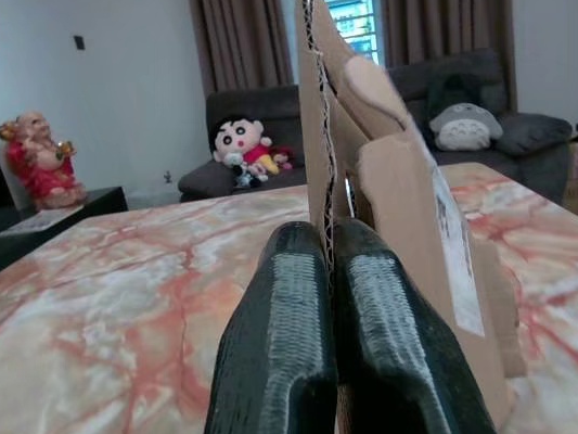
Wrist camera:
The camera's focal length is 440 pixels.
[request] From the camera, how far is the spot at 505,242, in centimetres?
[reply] 49.9
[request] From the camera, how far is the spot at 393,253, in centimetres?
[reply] 7.4
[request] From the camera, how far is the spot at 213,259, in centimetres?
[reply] 58.7
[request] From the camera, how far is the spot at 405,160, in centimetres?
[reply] 14.9
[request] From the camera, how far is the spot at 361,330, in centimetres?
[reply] 6.1
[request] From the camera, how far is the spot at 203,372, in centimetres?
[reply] 36.3
